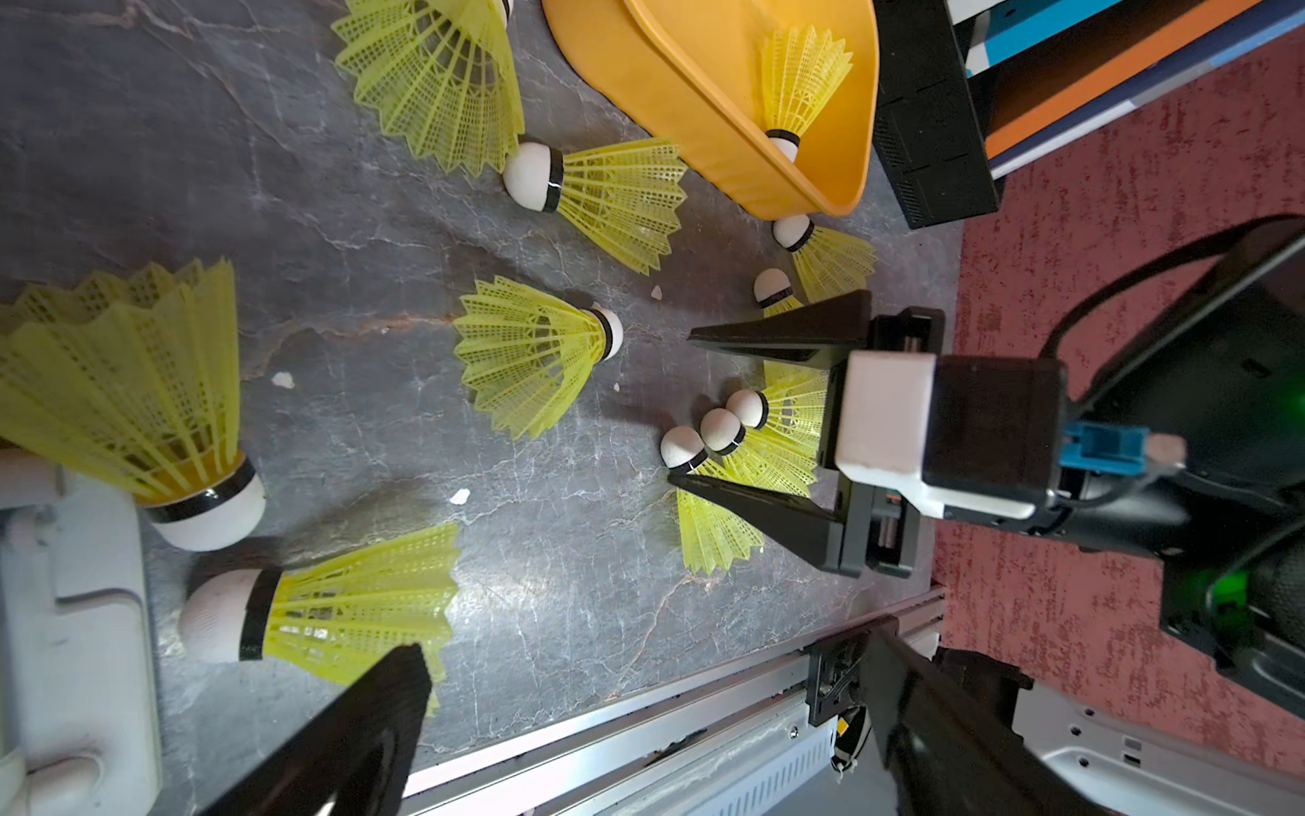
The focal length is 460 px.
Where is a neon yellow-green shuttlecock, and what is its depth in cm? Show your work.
Position in the image: (428, 52)
Edges: (355, 87), (518, 87)
Size in pixels = 518 - 355 = 163 px
Physical size ≈ 6.2 cm
Depth = focal length · physical size / size in pixels = 460 · 6.2 / 163 = 17.5 cm
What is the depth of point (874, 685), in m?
0.093
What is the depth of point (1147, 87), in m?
0.363
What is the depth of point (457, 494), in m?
0.209
